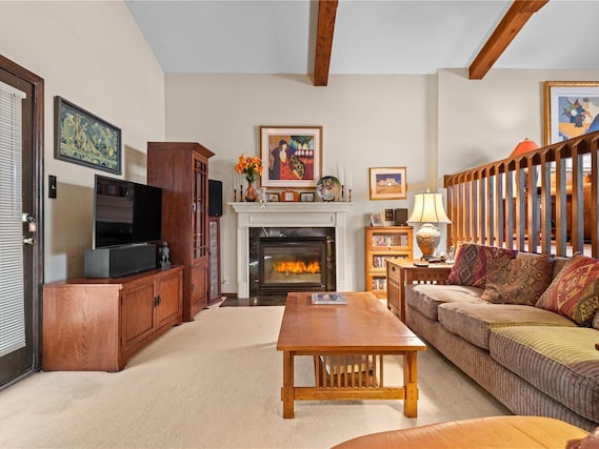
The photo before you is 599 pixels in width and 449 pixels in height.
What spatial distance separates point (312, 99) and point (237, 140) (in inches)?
49.3

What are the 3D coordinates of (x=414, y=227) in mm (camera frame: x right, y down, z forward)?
(1675, 46, 5029)

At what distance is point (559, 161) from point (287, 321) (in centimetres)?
247

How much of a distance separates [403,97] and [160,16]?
11.1 ft

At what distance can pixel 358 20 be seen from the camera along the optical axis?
169 inches

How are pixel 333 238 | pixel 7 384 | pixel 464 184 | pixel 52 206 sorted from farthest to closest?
pixel 333 238
pixel 464 184
pixel 52 206
pixel 7 384

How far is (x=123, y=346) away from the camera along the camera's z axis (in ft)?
8.34

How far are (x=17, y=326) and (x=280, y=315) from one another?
235 cm

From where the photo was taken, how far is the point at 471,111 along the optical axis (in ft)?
16.3

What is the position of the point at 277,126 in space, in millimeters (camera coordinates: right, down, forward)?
(-322, -1431, 5063)

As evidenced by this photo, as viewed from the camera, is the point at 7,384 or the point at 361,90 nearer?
the point at 7,384

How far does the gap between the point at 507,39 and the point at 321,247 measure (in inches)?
140

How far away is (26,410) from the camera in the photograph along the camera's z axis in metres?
1.95

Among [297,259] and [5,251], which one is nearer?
[5,251]

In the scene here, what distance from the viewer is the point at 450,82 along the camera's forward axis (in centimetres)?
496

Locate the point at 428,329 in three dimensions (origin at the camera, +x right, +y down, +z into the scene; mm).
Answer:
(1057, 859, 2813)

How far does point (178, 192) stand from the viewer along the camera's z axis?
149 inches

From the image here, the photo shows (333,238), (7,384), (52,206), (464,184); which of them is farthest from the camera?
(333,238)

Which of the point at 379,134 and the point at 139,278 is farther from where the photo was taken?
the point at 379,134

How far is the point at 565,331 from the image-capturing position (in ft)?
5.71

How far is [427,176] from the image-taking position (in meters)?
5.09

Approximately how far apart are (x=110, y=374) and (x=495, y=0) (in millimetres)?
5346

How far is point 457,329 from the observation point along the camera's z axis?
2.30m
